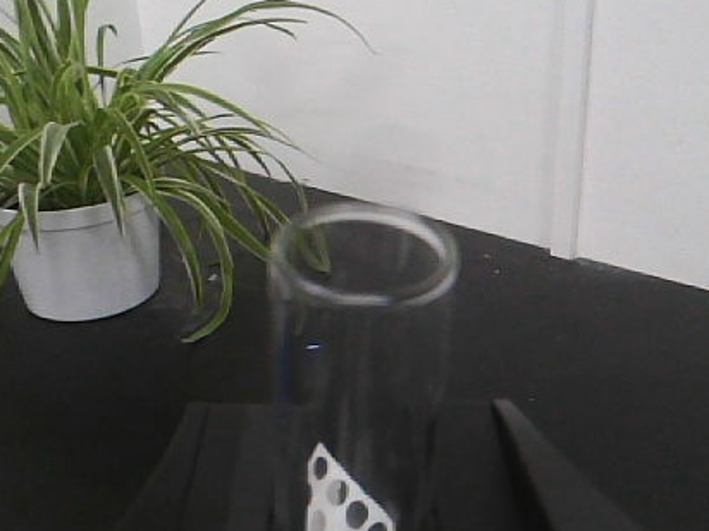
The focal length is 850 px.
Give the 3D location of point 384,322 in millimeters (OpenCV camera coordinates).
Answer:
(3, 6, 92)

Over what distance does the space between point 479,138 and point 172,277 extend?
1.267 feet

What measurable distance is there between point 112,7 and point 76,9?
1.485ft

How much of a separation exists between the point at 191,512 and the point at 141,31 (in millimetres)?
1318

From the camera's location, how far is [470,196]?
1026 millimetres

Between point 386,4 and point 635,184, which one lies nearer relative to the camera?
point 635,184

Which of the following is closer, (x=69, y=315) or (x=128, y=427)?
(x=128, y=427)

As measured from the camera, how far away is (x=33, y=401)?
0.745 meters

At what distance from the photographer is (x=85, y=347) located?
0.820m

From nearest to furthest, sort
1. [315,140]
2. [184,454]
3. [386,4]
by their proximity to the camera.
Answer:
[184,454], [386,4], [315,140]

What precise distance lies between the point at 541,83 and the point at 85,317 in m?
0.537

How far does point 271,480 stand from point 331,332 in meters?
0.020

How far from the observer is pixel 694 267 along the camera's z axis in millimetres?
881

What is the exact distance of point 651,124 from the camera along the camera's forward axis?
853mm

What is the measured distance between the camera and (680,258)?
34.92 inches

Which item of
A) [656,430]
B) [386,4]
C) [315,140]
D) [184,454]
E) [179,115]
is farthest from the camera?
[315,140]

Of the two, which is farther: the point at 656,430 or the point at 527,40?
the point at 527,40

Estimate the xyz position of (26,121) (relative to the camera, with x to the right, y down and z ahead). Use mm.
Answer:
(-315, -140, 815)

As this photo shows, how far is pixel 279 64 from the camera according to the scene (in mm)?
1145

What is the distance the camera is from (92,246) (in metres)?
0.822

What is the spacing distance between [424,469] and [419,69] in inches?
37.34

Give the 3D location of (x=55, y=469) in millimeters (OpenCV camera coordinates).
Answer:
(-230, 158, 664)

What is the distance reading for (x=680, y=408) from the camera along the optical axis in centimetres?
70.6
